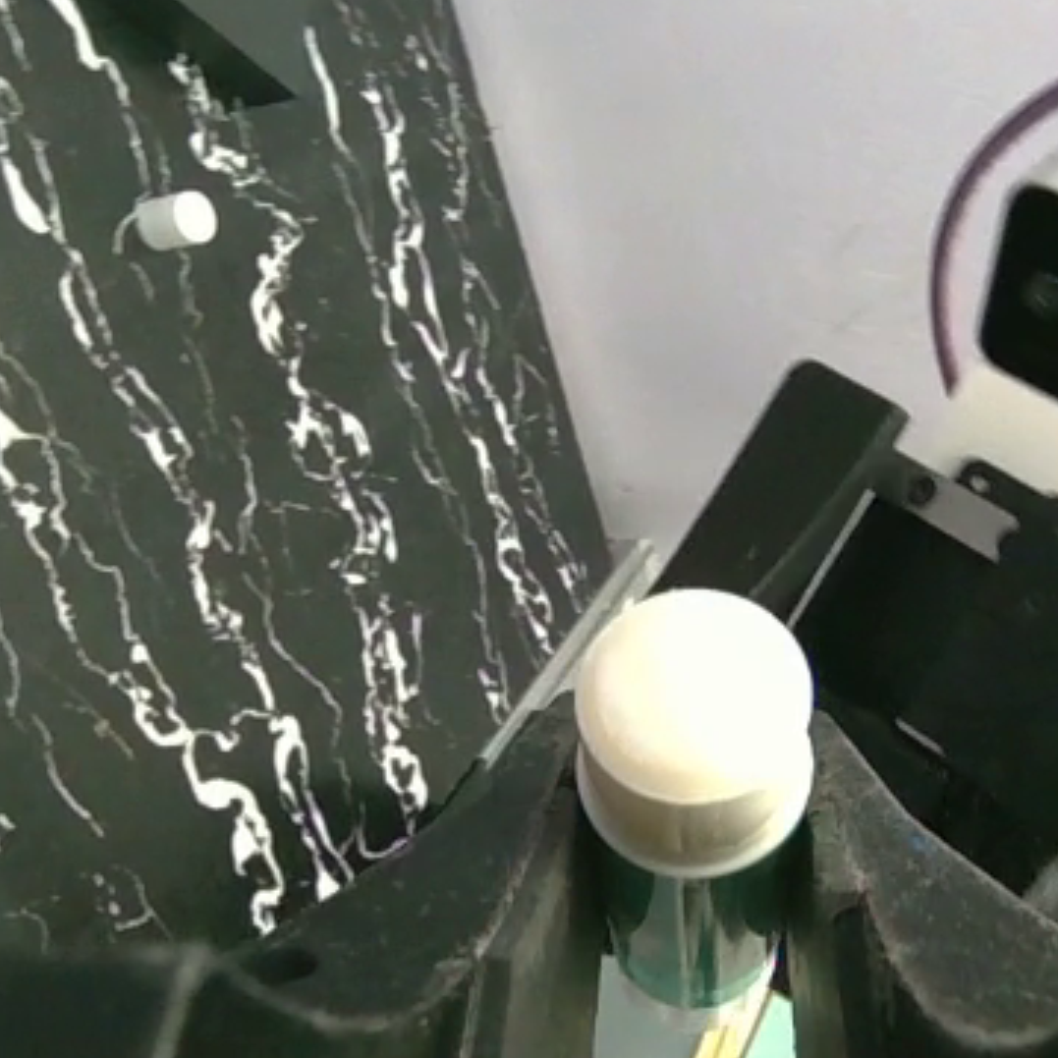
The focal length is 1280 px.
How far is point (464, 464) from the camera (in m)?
0.702
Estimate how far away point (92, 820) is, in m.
0.456
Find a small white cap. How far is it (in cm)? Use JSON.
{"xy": [696, 682], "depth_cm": 9.2}
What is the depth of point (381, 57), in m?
0.649
